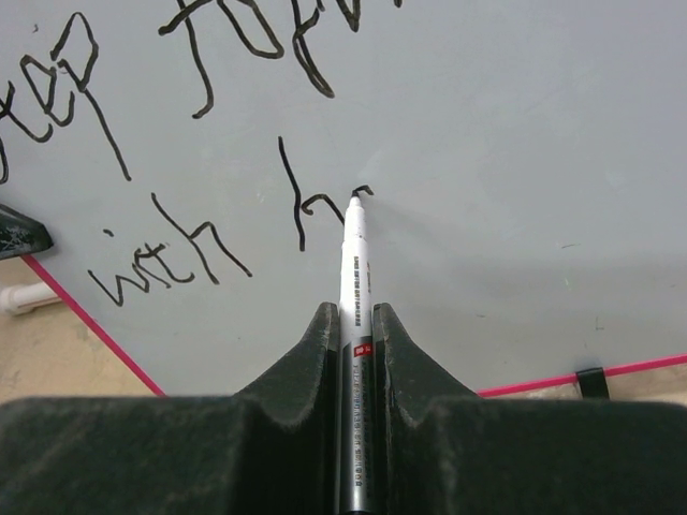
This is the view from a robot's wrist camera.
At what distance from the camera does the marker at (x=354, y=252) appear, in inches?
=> Roughly 6.5 in.
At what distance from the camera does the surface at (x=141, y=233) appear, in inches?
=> Roughly 9.2 in.
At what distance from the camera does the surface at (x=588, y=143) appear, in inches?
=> Roughly 6.7 in.
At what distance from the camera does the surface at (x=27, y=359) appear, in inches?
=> Roughly 20.0 in.
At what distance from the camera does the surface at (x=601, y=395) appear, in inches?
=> Roughly 9.2 in.
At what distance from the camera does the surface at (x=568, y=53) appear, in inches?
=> Roughly 6.1 in.
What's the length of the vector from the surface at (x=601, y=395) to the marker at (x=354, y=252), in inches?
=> Roughly 6.4 in.
